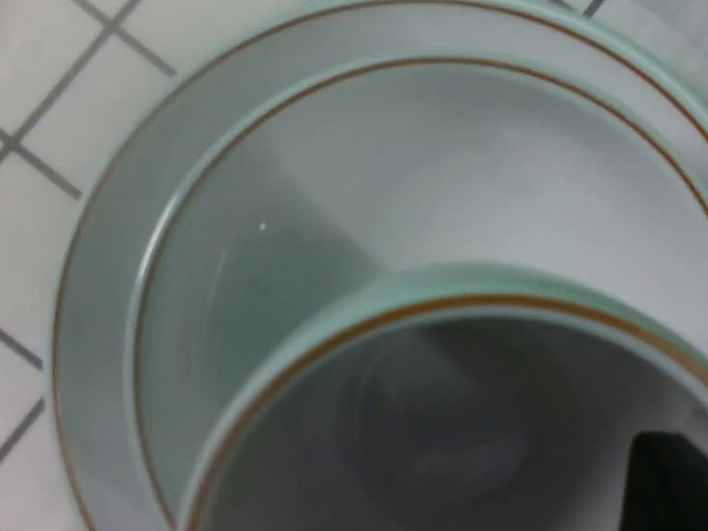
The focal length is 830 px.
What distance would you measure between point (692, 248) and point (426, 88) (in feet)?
0.256

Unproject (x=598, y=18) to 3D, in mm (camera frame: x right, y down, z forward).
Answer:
(67, -68, 225)

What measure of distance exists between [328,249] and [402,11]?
0.205ft

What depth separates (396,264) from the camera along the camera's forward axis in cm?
21.2

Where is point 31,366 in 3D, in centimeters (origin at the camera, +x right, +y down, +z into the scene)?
(-8.3, 2.6, 21.9)

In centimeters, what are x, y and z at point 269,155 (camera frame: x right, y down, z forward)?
(-2.1, -2.8, 21.0)

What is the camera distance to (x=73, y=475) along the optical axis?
21.2 cm

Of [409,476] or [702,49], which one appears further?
[702,49]

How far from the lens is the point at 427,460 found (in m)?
0.200

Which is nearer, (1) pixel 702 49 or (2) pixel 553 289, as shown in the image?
(2) pixel 553 289

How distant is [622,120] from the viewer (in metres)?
0.202

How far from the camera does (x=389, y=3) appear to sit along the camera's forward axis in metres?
0.208

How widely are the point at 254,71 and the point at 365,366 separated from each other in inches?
3.11

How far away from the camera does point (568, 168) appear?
209 millimetres

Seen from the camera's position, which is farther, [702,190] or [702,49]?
[702,49]

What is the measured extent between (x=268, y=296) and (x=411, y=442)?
51 mm

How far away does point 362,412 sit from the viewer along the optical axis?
0.199 m

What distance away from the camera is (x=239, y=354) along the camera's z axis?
0.211m

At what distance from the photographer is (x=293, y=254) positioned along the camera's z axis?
212 mm

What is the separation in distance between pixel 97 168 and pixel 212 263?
3.8 centimetres
